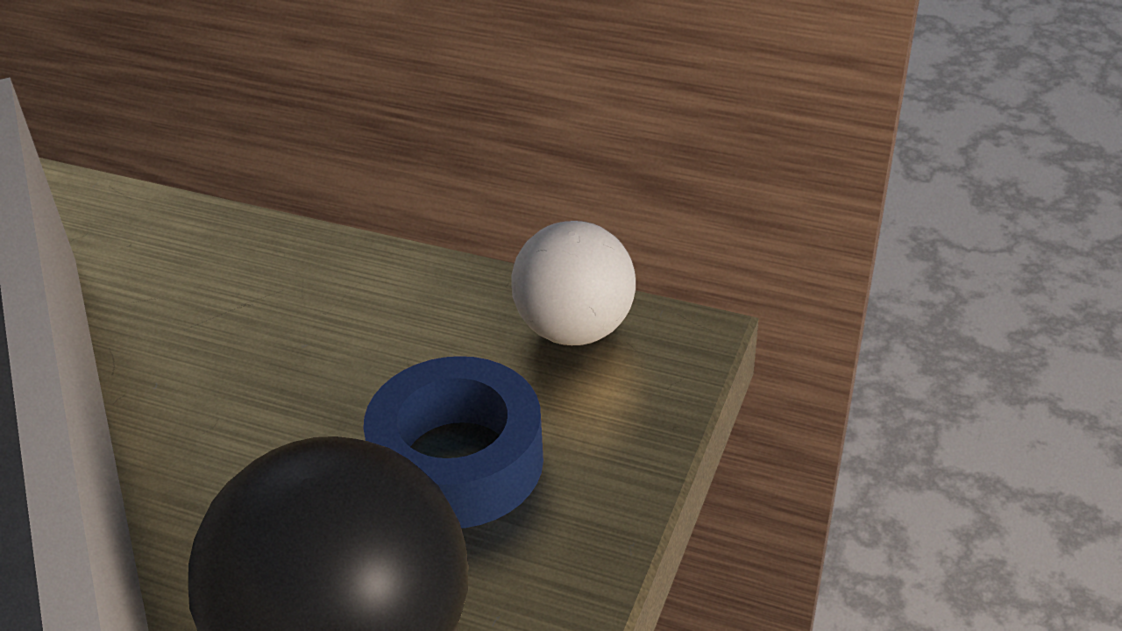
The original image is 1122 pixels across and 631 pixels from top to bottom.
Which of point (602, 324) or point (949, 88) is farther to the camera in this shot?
point (949, 88)

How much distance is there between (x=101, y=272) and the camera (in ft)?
1.499

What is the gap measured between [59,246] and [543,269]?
15.5 cm

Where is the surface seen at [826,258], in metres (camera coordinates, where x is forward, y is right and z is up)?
(0.740, 0.152, 0.032)

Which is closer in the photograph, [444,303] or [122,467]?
[122,467]

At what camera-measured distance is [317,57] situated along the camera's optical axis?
0.782 m

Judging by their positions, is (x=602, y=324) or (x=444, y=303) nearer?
(x=602, y=324)

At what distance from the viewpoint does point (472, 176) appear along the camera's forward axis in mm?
798

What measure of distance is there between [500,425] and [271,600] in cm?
12.0

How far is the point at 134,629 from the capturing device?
1.019 feet

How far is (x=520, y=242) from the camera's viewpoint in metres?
0.819

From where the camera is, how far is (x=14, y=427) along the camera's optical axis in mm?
396

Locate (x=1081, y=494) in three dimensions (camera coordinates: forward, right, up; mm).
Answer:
(1191, 480, -165)

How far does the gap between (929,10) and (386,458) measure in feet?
5.710

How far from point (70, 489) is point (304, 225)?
0.206 metres

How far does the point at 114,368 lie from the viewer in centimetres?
41.9

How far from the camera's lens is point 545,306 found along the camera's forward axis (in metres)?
0.398
